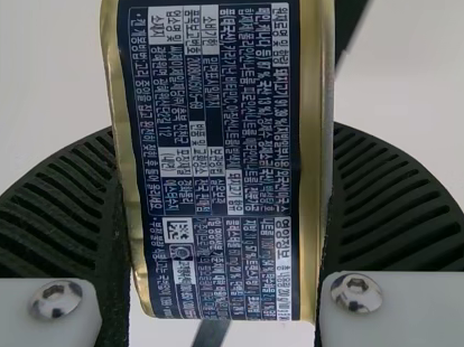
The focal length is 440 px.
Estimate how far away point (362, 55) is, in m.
0.25
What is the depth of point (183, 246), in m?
0.10
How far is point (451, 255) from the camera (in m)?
0.08
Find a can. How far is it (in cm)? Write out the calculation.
Position in the image: (219, 57)
Edges: (114, 139), (331, 139)
Size in pixels = 331 − 114 = 217 px
Real size ≈ 4.5 cm
Depth = focal length × real size ÷ size in pixels = 440 × 4.5 ÷ 217 = 9.1 cm
